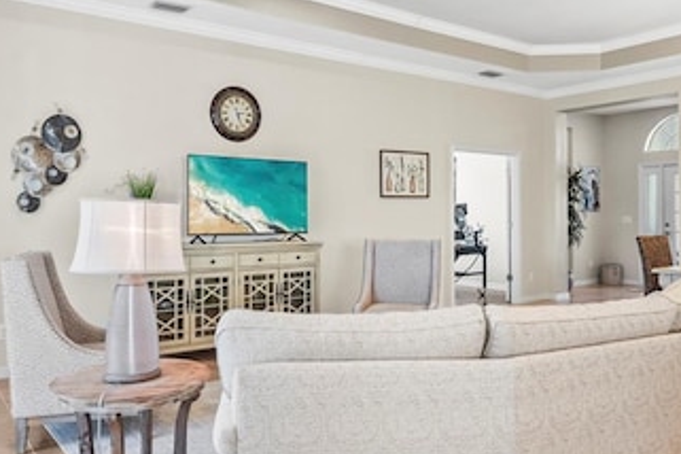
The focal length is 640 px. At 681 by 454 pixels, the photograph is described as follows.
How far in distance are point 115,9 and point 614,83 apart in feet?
18.1

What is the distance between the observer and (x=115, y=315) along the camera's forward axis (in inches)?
97.9

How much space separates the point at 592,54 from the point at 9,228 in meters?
6.10

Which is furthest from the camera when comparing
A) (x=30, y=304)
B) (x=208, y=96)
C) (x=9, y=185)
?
(x=208, y=96)

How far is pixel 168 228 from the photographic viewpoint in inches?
99.5

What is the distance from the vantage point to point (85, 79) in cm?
492

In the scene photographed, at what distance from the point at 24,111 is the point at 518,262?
5.74 m

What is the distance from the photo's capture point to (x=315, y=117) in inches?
243

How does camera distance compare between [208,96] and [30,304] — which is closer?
[30,304]

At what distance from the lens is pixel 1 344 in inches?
184

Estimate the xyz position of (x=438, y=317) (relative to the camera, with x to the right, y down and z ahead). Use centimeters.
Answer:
(31, 28, 199)

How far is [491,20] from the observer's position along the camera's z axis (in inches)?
243

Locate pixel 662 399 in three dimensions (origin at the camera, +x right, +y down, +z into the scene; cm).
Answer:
(114, 61, 224)

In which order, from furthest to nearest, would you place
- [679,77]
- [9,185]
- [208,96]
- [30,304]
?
1. [679,77]
2. [208,96]
3. [9,185]
4. [30,304]

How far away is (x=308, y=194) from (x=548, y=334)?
4.23 meters

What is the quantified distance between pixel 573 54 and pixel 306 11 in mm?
3381

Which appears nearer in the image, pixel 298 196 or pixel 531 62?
pixel 298 196

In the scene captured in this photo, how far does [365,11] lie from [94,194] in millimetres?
2853

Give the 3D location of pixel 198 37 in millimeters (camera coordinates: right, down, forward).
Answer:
(-1203, -1620, 5455)

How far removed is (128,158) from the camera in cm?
509

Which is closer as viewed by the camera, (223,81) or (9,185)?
(9,185)

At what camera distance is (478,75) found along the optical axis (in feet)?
23.9

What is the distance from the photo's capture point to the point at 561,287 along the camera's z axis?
8637 millimetres
